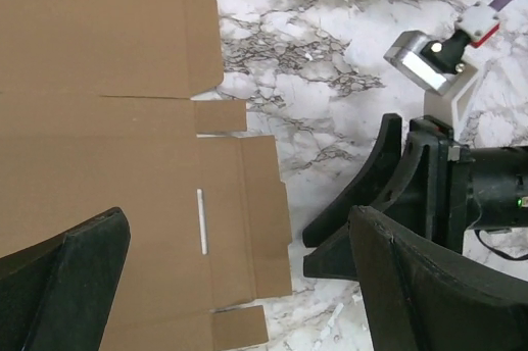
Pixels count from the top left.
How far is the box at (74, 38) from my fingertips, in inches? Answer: 8.4 inches away.
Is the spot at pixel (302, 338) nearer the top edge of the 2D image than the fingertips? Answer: No.
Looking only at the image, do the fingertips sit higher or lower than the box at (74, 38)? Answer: In the image, the fingertips appear lower than the box at (74, 38).
